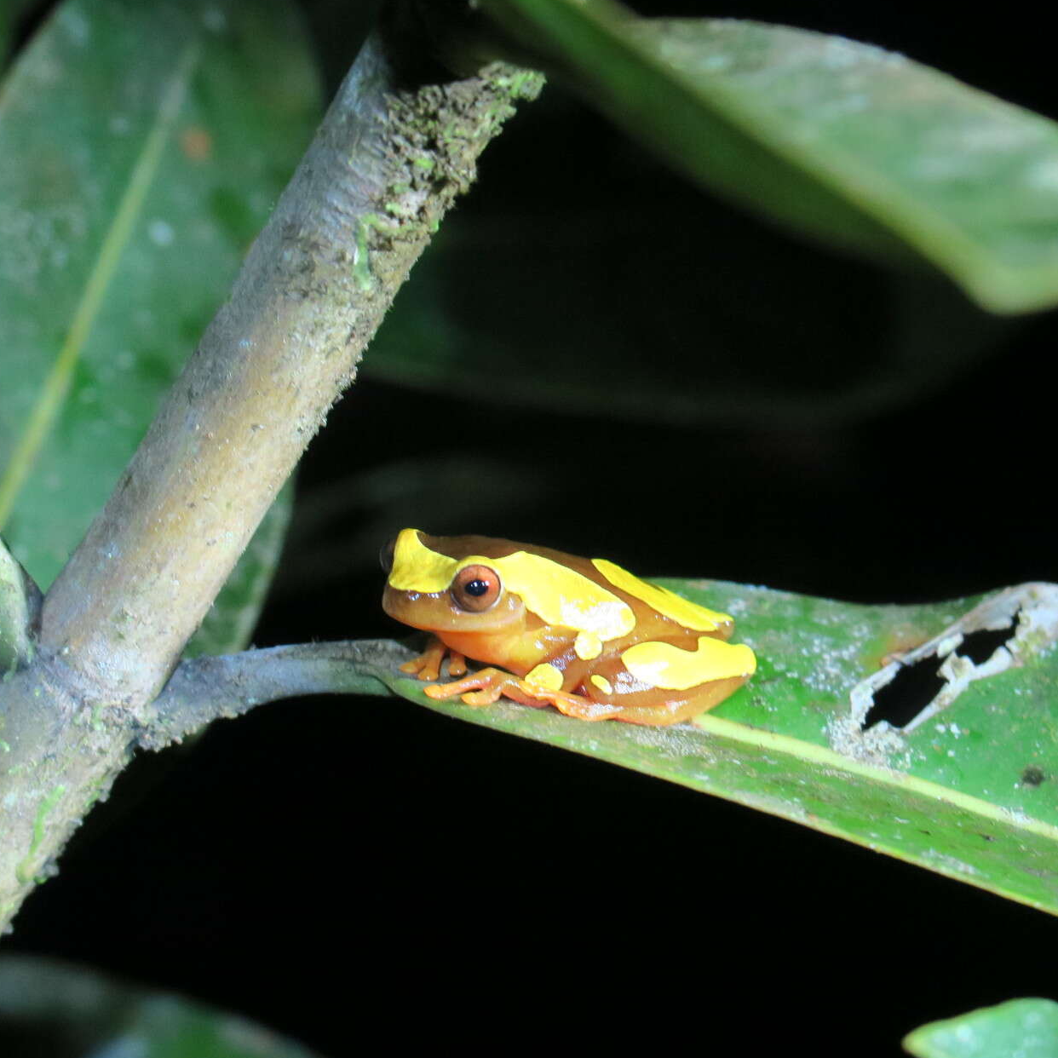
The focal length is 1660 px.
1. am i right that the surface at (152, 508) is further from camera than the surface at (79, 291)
no
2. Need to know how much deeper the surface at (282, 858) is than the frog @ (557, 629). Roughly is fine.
approx. 5 centimetres
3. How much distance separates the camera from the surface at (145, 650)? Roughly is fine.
approx. 9 centimetres
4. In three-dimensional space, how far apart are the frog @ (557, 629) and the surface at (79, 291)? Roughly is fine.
approx. 5 centimetres
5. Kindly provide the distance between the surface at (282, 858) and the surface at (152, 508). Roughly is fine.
approx. 10 centimetres
